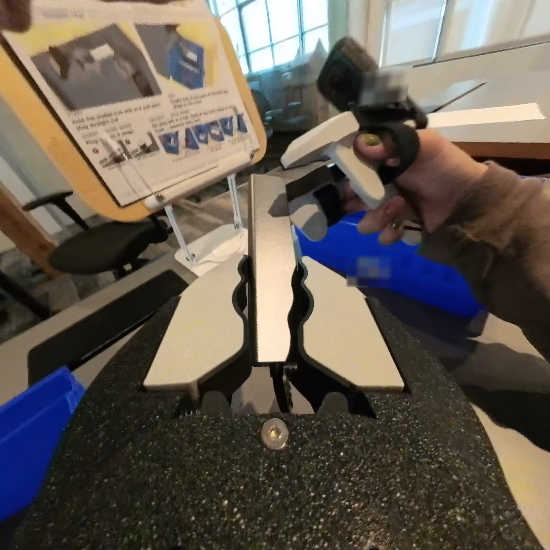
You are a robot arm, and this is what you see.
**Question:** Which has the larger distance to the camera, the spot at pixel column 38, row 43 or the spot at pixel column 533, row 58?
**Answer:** The spot at pixel column 533, row 58

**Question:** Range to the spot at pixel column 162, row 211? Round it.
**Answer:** 1.32 m

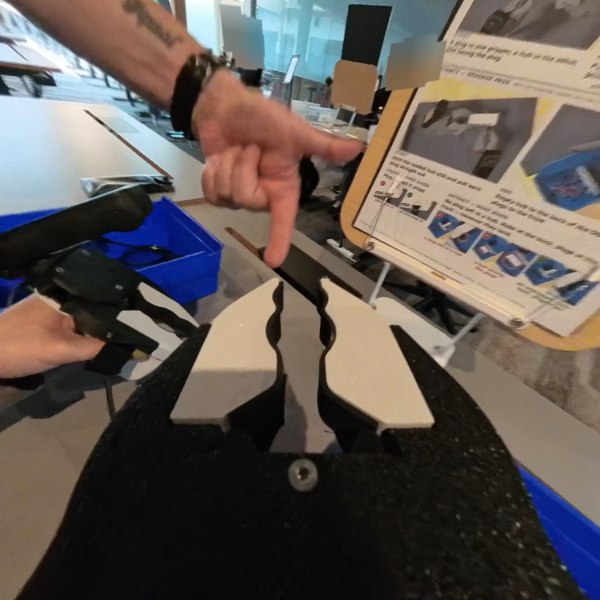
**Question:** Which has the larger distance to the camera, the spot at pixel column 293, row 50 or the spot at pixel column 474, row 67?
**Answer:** The spot at pixel column 293, row 50

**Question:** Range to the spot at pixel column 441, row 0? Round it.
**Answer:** 2.72 m

